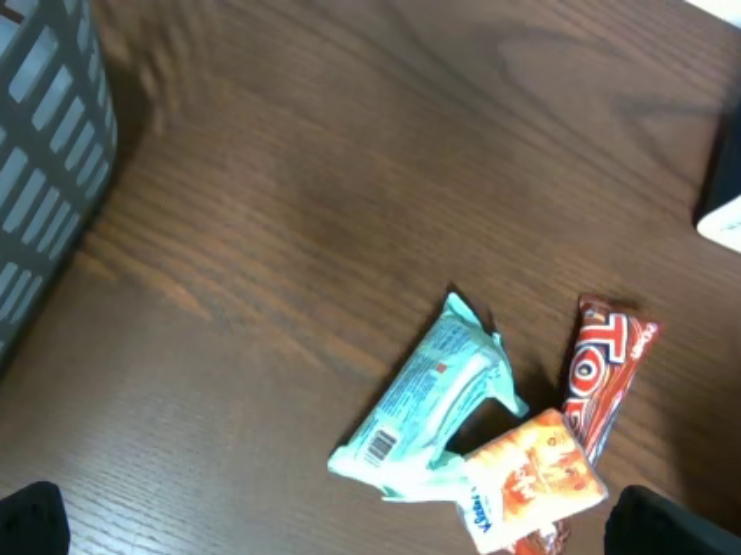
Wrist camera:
The lateral move that lines the hand up with the packet at x=456, y=373 is 6.8 cm to the right.
